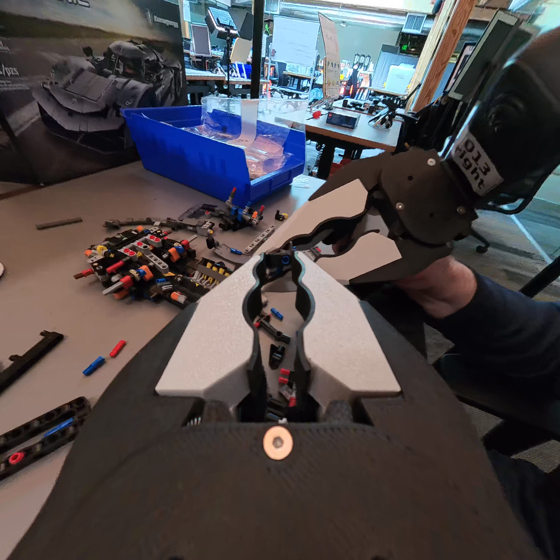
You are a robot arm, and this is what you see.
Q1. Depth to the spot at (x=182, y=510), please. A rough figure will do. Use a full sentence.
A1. The estimated depth of the spot at (x=182, y=510) from the camera is 4 centimeters.

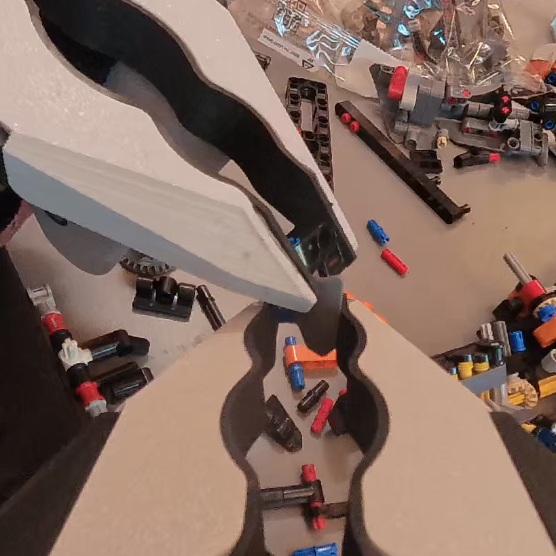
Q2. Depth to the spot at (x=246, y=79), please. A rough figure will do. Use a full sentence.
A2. The estimated depth of the spot at (x=246, y=79) from the camera is 13 centimeters.

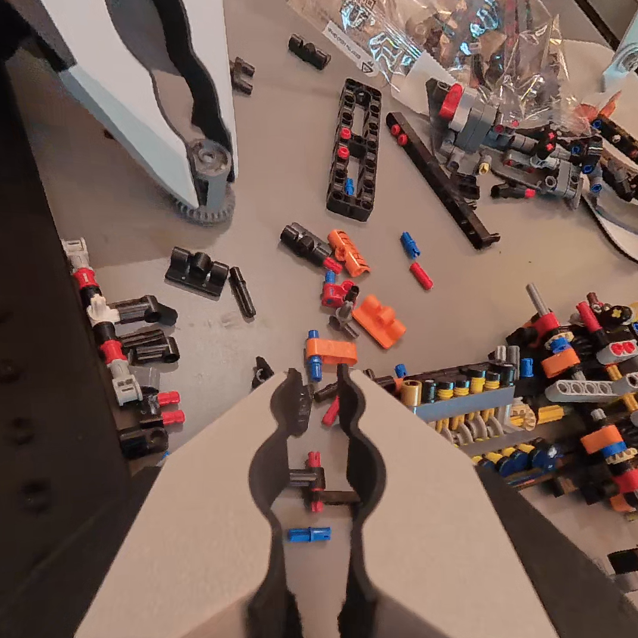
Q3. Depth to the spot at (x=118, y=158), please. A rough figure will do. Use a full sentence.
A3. The estimated depth of the spot at (x=118, y=158) from the camera is 24 centimeters.

